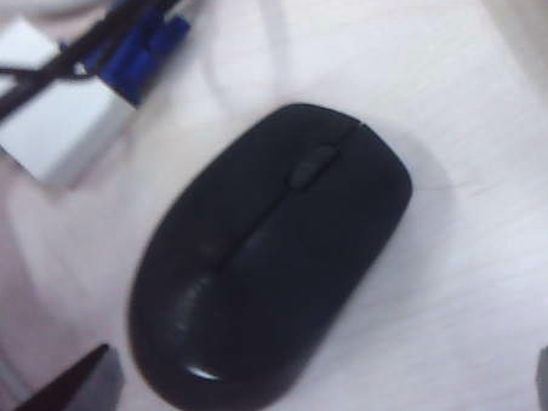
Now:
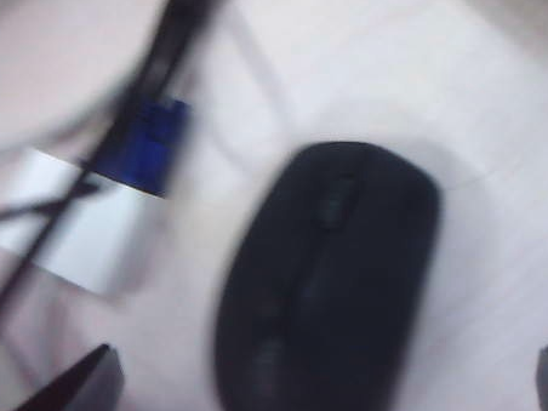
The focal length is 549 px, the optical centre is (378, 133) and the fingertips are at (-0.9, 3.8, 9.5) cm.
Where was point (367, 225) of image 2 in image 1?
[333, 197]
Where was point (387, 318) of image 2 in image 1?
[324, 292]
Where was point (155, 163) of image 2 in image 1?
[138, 70]
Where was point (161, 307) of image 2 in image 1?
[98, 213]
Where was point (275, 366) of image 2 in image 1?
[197, 307]
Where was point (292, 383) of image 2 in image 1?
[209, 328]
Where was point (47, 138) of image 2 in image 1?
[38, 12]
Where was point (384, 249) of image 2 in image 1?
[343, 225]
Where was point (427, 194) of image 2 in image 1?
[400, 187]
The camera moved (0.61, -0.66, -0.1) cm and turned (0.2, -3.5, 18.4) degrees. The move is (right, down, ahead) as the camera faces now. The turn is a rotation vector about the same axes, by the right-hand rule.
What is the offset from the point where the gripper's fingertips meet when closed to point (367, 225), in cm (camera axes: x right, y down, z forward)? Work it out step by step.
In image 1: (333, 197)
Lens distortion: small
With the camera's turn undone = (333, 197) rotated by (-0.2, 3.5, -18.4) degrees = (389, 204)
Parallax in x = 389 - 367 = 22 px
Pixels from centre = 389 - 378 = 11 px
Depth = (focal length * move right - pixels from centre * move ahead) / parallax = (549 * 0.61 - 11 * (-0.1)) / 22 = (334.89 - (-1.1)) / 22 = 335.99 / 22 = 15.3 cm
Right of the camera = (x - centre x) * depth / focal length = (367 - 378) * 15.3 / 549 = -0.3 cm
Down from the camera = (y - centre y) * depth / focal length = (225 - 133) * 15.3 / 549 = 2.6 cm
Offset = (right, down, depth) - fingertips = (-0.3, 2.6, 15.3) - (-0.9, 3.8, 9.5) = (0.6, -1.2, 5.8) cm
If I closed now, would that point be between the fingertips? no
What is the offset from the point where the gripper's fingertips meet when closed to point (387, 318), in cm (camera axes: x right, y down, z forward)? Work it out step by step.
In image 1: (324, 292)
Lens distortion: small
With the camera's turn undone = (324, 292) rotated by (-0.2, 3.5, -18.4) degrees = (410, 297)
Parallax in x = 410 - 387 = 23 px
Pixels from centre = 410 - 378 = 32 px
Depth = (focal length * move right - pixels from centre * move ahead) / parallax = (549 * 0.61 - 32 * (-0.1)) / 23 = (334.89 - (-3.2)) / 23 = 338.09 / 23 = 14.7 cm
Right of the camera = (x - centre x) * depth / focal length = (387 - 378) * 14.7 / 549 = 0.2 cm
Down from the camera = (y - centre y) * depth / focal length = (318 - 133) * 14.7 / 549 = 5.0 cm
Offset = (right, down, depth) - fingertips = (0.2, 5.0, 14.7) - (-0.9, 3.8, 9.5) = (1.1, 1.2, 5.2) cm
If I closed now, would that point be between the fingertips? no
